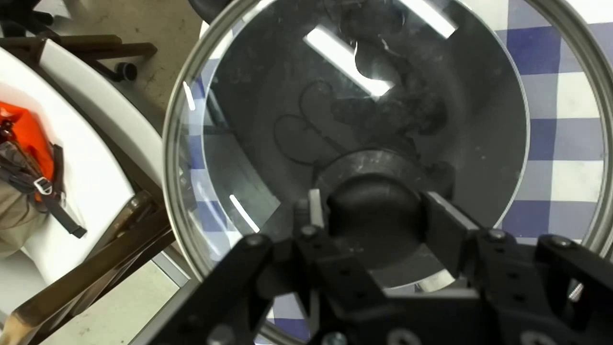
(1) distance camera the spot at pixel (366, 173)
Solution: 161 millimetres
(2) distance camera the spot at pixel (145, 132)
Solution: 811 millimetres
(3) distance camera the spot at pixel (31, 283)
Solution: 790 millimetres
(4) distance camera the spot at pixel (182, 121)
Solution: 214 millimetres
